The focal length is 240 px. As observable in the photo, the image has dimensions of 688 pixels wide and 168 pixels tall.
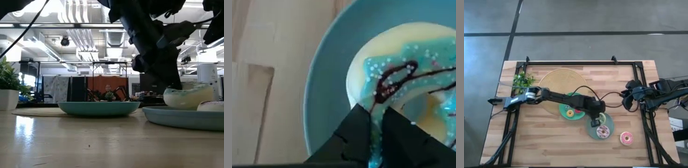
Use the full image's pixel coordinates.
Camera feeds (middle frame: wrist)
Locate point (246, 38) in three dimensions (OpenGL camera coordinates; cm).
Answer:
(-6.4, 3.0, -16.2)

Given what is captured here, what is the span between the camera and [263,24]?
16.4 cm

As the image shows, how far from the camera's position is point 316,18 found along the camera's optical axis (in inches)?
6.54

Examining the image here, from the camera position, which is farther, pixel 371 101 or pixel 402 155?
pixel 371 101

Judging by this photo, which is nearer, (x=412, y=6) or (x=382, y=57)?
(x=382, y=57)

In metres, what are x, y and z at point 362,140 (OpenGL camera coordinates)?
(0.006, -0.017, -0.072)

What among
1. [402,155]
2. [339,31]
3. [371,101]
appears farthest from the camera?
[339,31]

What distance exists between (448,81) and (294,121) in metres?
0.097

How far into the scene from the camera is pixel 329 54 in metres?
0.151

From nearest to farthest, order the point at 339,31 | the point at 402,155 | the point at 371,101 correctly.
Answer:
1. the point at 402,155
2. the point at 371,101
3. the point at 339,31

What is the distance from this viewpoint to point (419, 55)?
0.099 meters

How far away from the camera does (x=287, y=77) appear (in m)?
0.160

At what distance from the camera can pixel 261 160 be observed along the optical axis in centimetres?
15.3

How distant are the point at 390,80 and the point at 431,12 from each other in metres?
0.097

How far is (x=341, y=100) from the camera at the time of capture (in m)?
0.155

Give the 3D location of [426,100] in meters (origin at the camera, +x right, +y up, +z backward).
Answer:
(0.039, -0.008, -0.112)

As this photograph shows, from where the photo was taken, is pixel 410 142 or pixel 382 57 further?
pixel 382 57

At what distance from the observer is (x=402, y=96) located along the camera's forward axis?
3.95 inches

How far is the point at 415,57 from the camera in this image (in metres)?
0.099

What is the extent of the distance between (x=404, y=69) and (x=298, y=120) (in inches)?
3.34

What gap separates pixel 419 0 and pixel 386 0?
1.00 inches

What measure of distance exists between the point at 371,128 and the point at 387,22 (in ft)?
0.323

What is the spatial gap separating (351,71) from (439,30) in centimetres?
4.3
